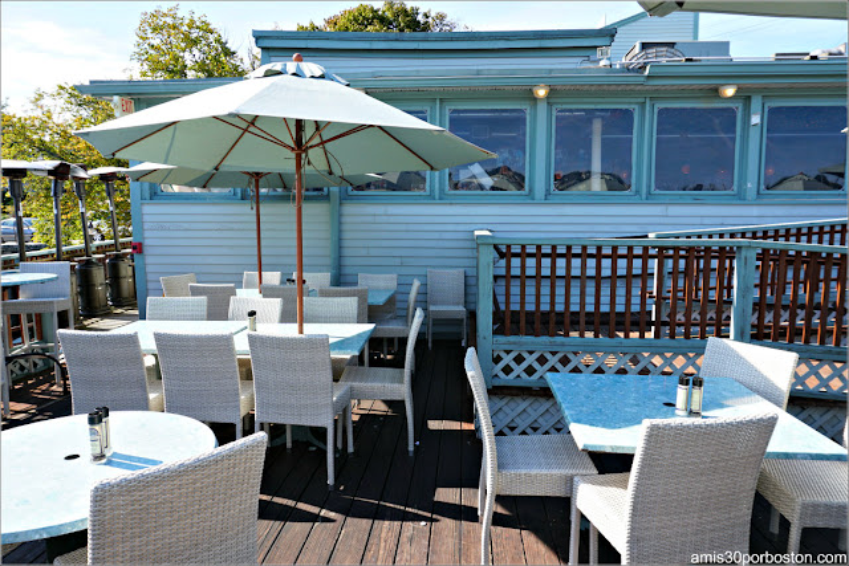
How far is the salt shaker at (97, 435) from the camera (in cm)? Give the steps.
Edge pixels: (96, 409), (100, 461)
True size ≈ 18.7 cm
Size in pixels = √((100 − 96)² + (461 − 409)²) = 52 px
Focal length ≈ 540 px
Distance = focal length × true size ÷ size in pixels = 540 × 18.7 ÷ 52 = 194.2 cm
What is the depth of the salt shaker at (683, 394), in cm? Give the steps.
Edge pixels: (684, 374), (681, 414)
True size ≈ 18.3 cm
Size in pixels = √((684 − 681)² + (414 − 374)²) = 40 px
Distance = focal length × true size ÷ size in pixels = 540 × 18.3 ÷ 40 = 247.1 cm
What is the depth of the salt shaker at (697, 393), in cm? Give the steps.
Edge pixels: (698, 376), (695, 414)
True size ≈ 17.0 cm
Size in pixels = √((698 − 695)² + (414 − 376)²) = 38 px
Distance = focal length × true size ÷ size in pixels = 540 × 17.0 ÷ 38 = 241.6 cm
